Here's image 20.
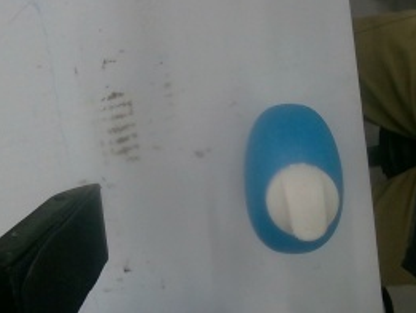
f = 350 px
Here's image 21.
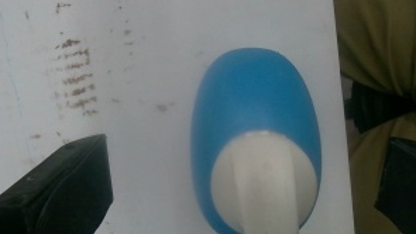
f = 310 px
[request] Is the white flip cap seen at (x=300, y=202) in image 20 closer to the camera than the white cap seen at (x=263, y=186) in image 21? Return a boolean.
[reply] False
